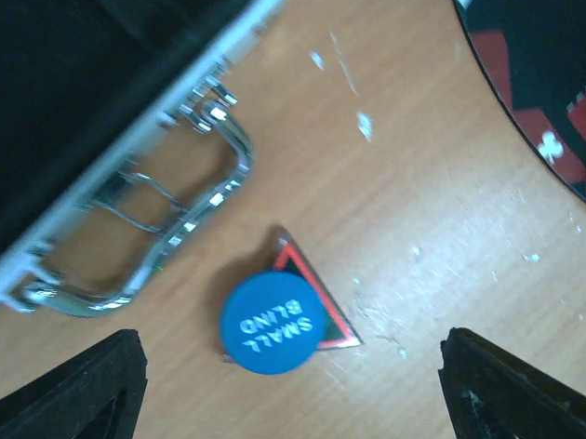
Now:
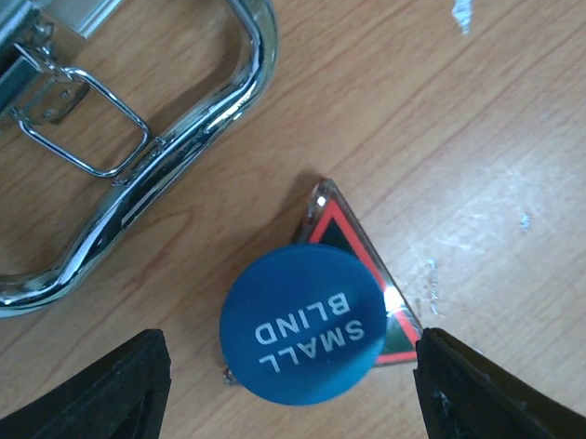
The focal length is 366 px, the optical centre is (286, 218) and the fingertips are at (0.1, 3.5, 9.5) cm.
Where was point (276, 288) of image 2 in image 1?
[254, 297]
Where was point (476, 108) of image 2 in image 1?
[378, 183]
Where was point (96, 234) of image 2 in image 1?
[147, 267]
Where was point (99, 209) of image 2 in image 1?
[148, 252]
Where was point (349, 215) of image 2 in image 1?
[299, 253]
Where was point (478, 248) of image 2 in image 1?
[388, 272]
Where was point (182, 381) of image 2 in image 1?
[194, 364]
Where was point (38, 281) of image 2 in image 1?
[113, 295]
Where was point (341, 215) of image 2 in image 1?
[294, 253]
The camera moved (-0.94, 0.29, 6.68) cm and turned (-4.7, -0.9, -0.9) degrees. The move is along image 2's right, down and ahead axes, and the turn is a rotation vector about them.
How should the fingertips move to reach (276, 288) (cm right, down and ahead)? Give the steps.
Same point in image 1: (254, 297)
Lens distortion: small
Without the rotation = (254, 297) rotated by (4.7, 0.9, 0.9) degrees = (259, 266)
Parallax in y = 266 - 288 = -22 px
Pixels from centre = 266 - 218 = 48 px
Depth = (focal length · move down - pixels from centre · move ahead) / parallax = (366 · 0.29 - 48 · 6.68) / (-22) = (106.14 - 320.64) / (-22) = -214.5 / (-22) = 9.8 cm
Right of the camera = (x - centre x) · depth / focal length = (276 - 286) · 9.8 / 366 = -0.3 cm
Down from the camera = (y - centre y) · depth / focal length = (288 - 218) · 9.8 / 366 = 1.9 cm
From the fingertips = (right, down, depth) - fingertips = (-0.3, 1.9, 9.8) - (0.1, 3.5, 9.5) = (-0.4, -1.6, 0.3) cm
Between the fingers? maybe
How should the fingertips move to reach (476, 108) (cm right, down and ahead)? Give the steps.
Same point in image 1: (378, 183)
Lens distortion: small
Without the rotation = (378, 183) rotated by (4.7, 0.9, 0.9) degrees = (386, 154)
Parallax in x = 386 - 476 = -90 px
Pixels from centre = 386 - 286 = 100 px
Depth = (focal length · move right - pixels from centre · move ahead) / parallax = (366 · (-0.94) - 100 · 6.68) / (-90) = (-344.04 - 668) / (-90) = -1012.04 / (-90) = 11.2 cm
Right of the camera = (x - centre x) · depth / focal length = (476 - 286) · 11.2 / 366 = 5.8 cm
Down from the camera = (y - centre y) · depth / focal length = (108 - 218) · 11.2 / 366 = -3.4 cm
From the fingertips = (right, down, depth) - fingertips = (5.8, -3.4, 11.2) - (0.1, 3.5, 9.5) = (5.7, -6.9, 1.7) cm
Between the fingers? no
